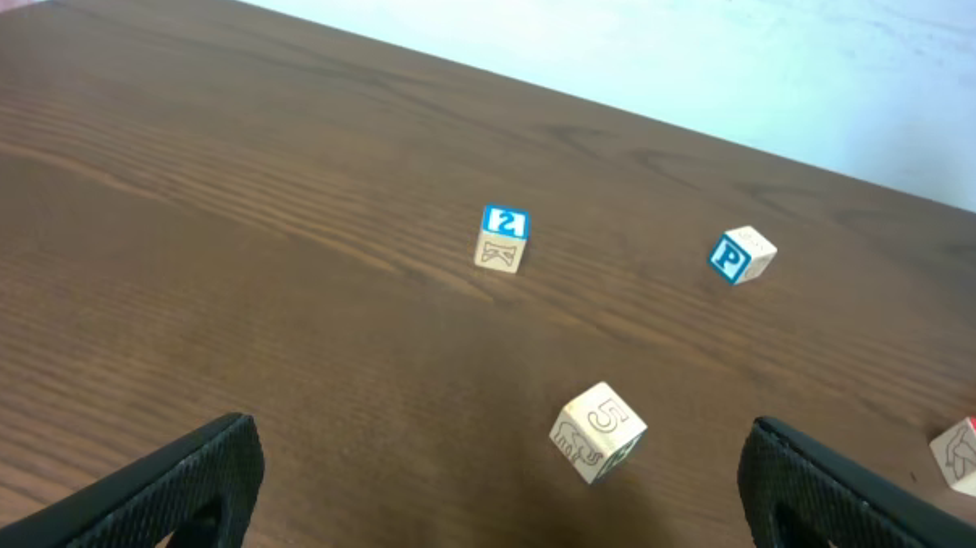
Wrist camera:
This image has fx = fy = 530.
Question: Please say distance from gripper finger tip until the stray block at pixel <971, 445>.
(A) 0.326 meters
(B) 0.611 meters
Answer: A

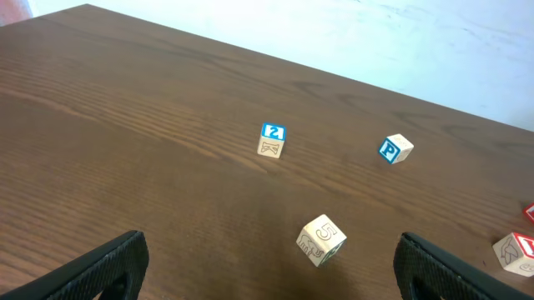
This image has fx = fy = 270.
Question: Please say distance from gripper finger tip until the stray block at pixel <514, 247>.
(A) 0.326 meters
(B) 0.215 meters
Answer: A

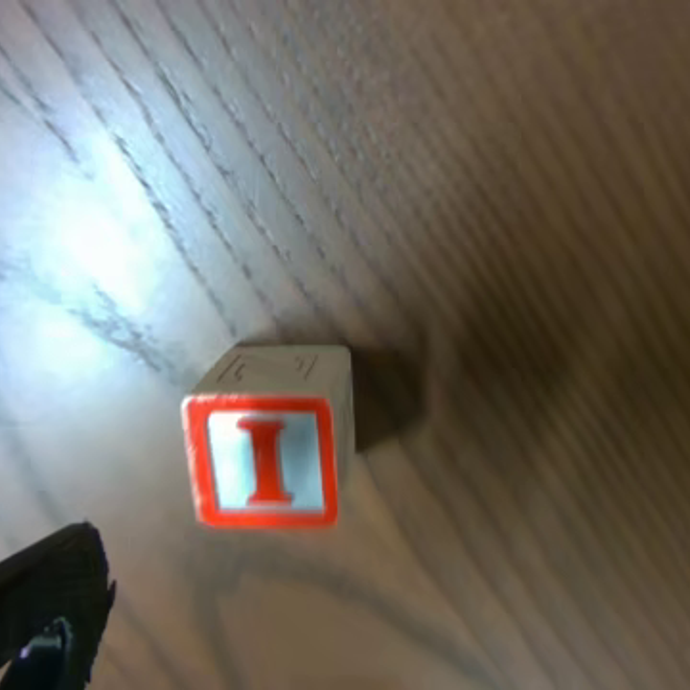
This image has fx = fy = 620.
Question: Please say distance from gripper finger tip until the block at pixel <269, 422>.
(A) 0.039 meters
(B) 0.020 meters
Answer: A

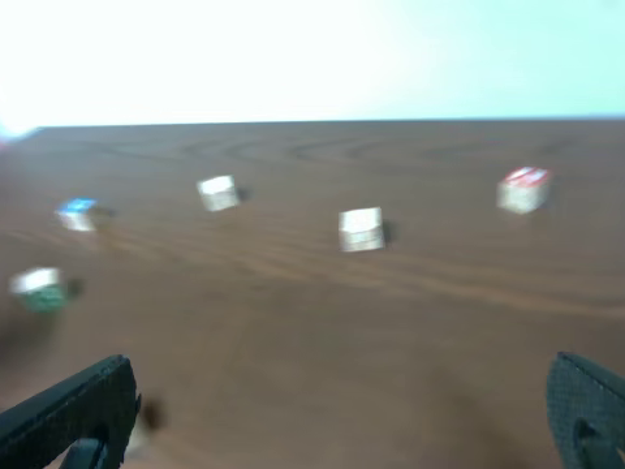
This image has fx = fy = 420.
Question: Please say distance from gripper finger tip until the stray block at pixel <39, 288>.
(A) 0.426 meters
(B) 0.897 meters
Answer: A

